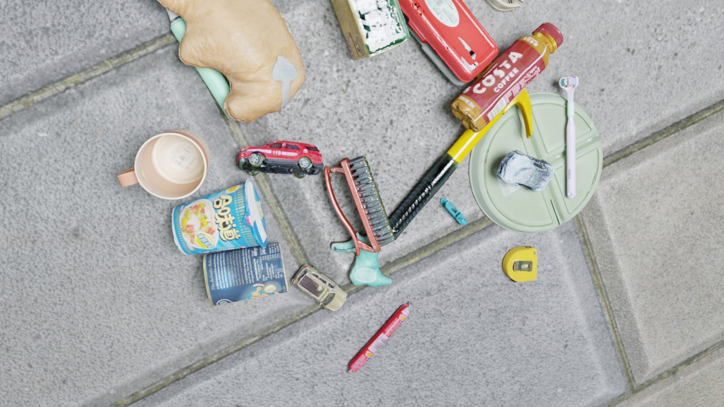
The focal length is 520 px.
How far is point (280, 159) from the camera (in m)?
0.711
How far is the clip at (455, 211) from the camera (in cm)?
81.9
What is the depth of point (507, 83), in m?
0.695
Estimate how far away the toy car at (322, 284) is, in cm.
79.6
